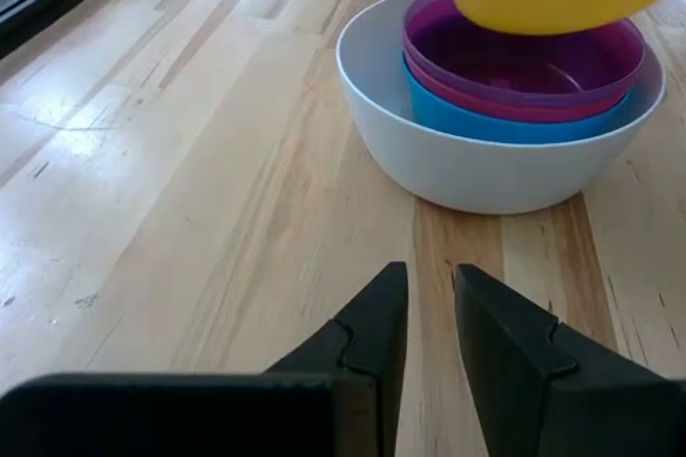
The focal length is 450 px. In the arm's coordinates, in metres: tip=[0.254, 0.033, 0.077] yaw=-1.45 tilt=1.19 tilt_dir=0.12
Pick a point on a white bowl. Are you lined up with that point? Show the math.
White bowl: pixel (501, 175)
Where the gripper would land if lowered straight down: (422, 422)
Error right in the picture: about 0.034 m
Error up in the picture: about 0.081 m
Picture right, in the arm's axes = (cos(yaw), sin(yaw)) = (cos(-1.45), sin(-1.45)) = (0.121, -0.993)
Picture up, in the arm's axes = (-sin(yaw), cos(yaw)) = (0.993, 0.121)
Move = error right * picture right + error up * picture up = 0.034 * (0.121, -0.993) + 0.081 * (0.993, 0.121) = (0.085, -0.024) m
Goal = tip + move = (0.254, 0.033) + (0.085, -0.024) = (0.339, 0.009) m
Distance to move = sqrt(0.085^2 + (-0.024)^2) = 0.088 m
Lined up (within 0.02 m)? 0.088 >= 0.02, so no
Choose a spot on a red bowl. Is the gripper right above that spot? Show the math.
Red bowl: pixel (553, 112)
Where the gripper would land if lowered straight down: (422, 422)
Error right in the picture: about 0.058 m
Error up in the picture: about 0.101 m
Picture right, in the arm's axes = (cos(yaw), sin(yaw)) = (cos(-1.45), sin(-1.45)) = (0.121, -0.993)
Picture up, in the arm's axes = (-sin(yaw), cos(yaw)) = (0.993, 0.121)
Move = error right * picture right + error up * picture up = 0.058 * (0.121, -0.993) + 0.101 * (0.993, 0.121) = (0.107, -0.045) m
Goal = tip + move = (0.254, 0.033) + (0.107, -0.045) = (0.361, -0.012) m
Distance to move = sqrt(0.107^2 + (-0.045)^2) = 0.116 m
Lined up (within 0.02 m)? 0.116 >= 0.02, so no
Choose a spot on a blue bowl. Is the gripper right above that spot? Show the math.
Blue bowl: pixel (494, 124)
Where the gripper would land if lowered straight down: (422, 422)
Error right in the picture: about 0.034 m
Error up in the picture: about 0.103 m
Picture right, in the arm's axes = (cos(yaw), sin(yaw)) = (cos(-1.45), sin(-1.45)) = (0.121, -0.993)
Picture up, in the arm's axes = (-sin(yaw), cos(yaw)) = (0.993, 0.121)
Move = error right * picture right + error up * picture up = 0.034 * (0.121, -0.993) + 0.103 * (0.993, 0.121) = (0.106, -0.021) m
Goal = tip + move = (0.254, 0.033) + (0.106, -0.021) = (0.360, 0.012) m
Distance to move = sqrt(0.106^2 + (-0.021)^2) = 0.108 m
Lined up (within 0.02 m)? 0.108 >= 0.02, so no
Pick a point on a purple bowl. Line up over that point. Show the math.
Purple bowl: pixel (528, 62)
Where the gripper would land if lowered straight down: (422, 422)
Error right in the picture: about 0.071 m
Error up in the picture: about 0.197 m
Picture right, in the arm's axes = (cos(yaw), sin(yaw)) = (cos(-1.45), sin(-1.45)) = (0.121, -0.993)
Picture up, in the arm's axes = (-sin(yaw), cos(yaw)) = (0.993, 0.121)
Move = error right * picture right + error up * picture up = 0.071 * (0.121, -0.993) + 0.197 * (0.993, 0.121) = (0.204, -0.047) m
Goal = tip + move = (0.254, 0.033) + (0.204, -0.047) = (0.458, -0.014) m
Distance to move = sqrt(0.204^2 + (-0.047)^2) = 0.209 m
Lined up before moving (within 0.02 m)? 0.209 >= 0.02, so no
